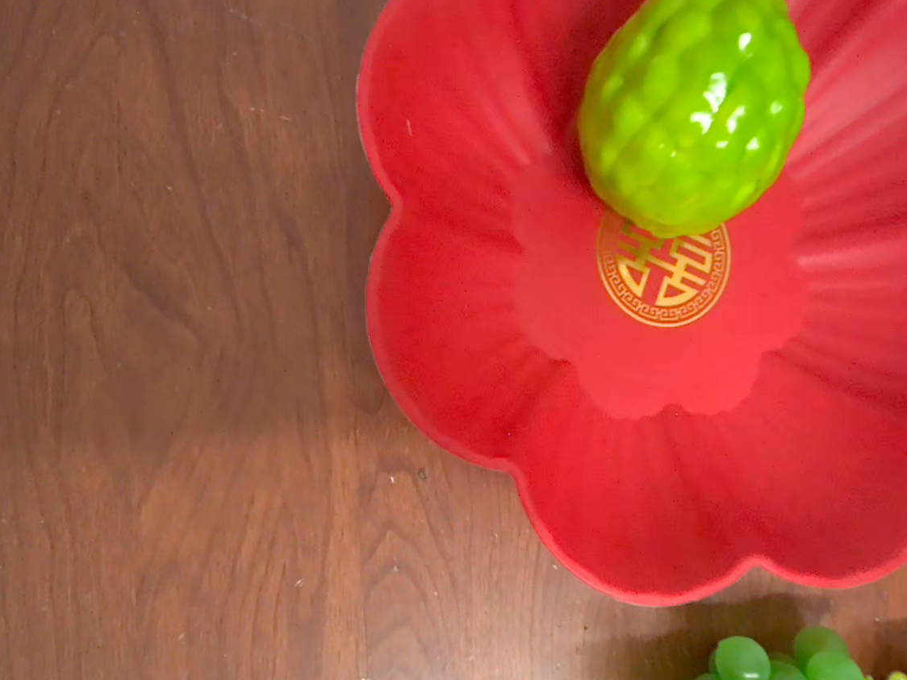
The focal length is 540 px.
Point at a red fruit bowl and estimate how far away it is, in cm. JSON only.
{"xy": [624, 506], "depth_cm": 19.8}
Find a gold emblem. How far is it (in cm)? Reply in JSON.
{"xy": [663, 274], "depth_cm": 22.9}
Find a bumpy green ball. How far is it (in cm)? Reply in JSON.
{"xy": [691, 98], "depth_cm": 17.0}
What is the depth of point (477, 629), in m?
0.217
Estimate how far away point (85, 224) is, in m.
0.206
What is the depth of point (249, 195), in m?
0.213
